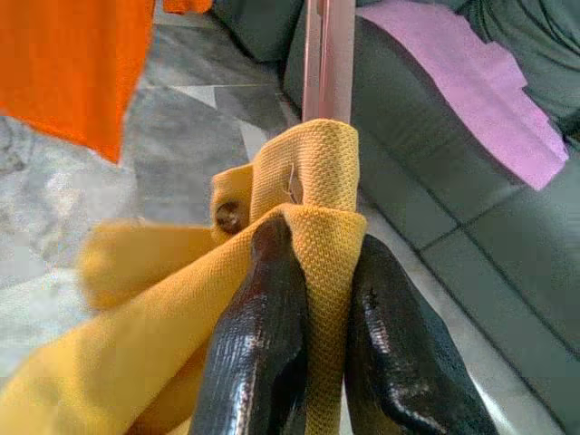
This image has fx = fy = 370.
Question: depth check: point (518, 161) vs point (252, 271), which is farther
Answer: point (518, 161)

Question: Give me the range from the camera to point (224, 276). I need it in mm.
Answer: 102

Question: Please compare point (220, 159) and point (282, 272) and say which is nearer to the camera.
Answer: point (282, 272)

